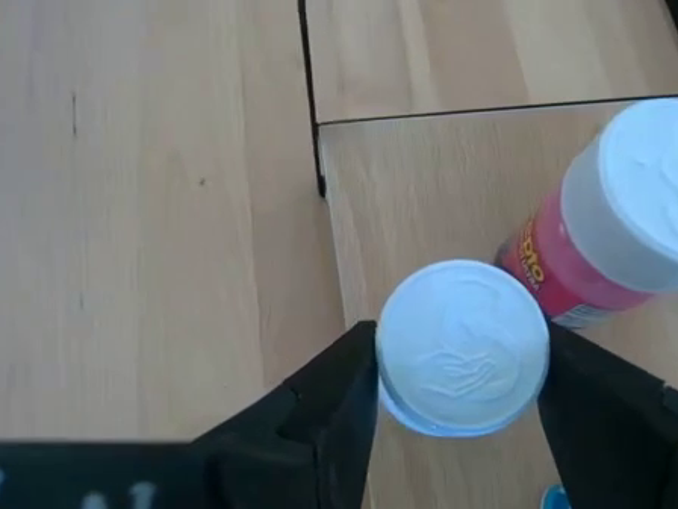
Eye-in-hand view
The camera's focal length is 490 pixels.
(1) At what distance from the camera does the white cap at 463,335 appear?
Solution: Around 9.6 centimetres.
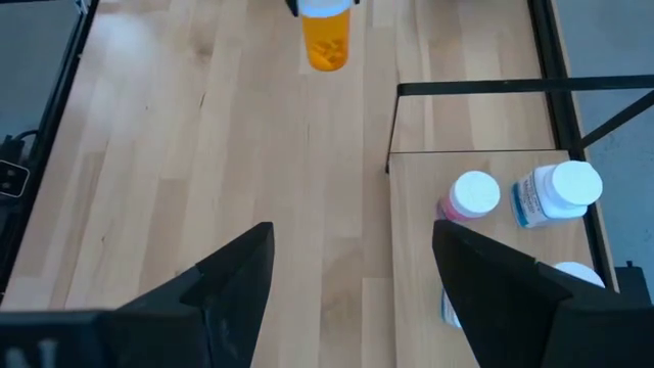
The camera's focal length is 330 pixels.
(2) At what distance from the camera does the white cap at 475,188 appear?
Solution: Around 28.6 centimetres.
